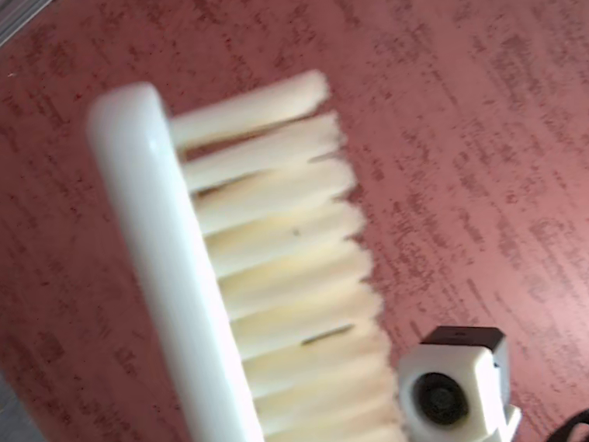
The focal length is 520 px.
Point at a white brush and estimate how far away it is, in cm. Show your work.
Pixel: (239, 225)
Edge pixels: (187, 421), (388, 362)
Apparent span = sqrt((388 - 187)^2 + (421 - 362)^2) = 209 px
True span ≈ 3.0 cm
Distance = focal length * true span / apparent span = 520 * 3.0 / 209 = 7.5 cm
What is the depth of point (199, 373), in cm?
6.9
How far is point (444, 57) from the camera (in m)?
0.637
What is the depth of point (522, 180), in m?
0.646
